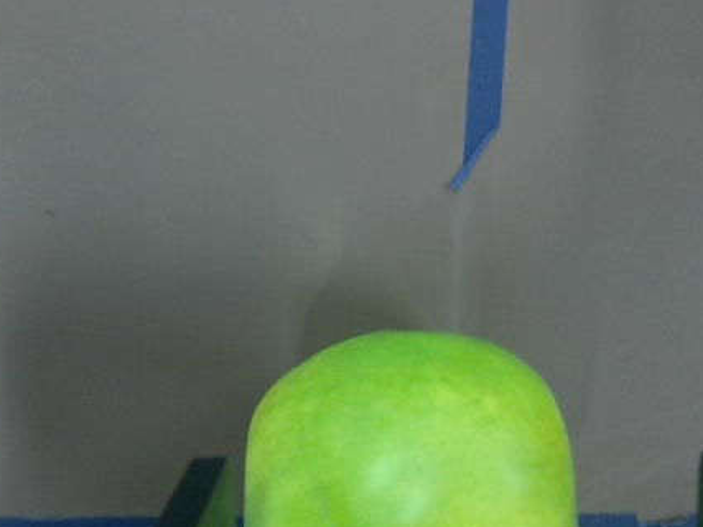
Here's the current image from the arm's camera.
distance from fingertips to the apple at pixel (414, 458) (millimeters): 13
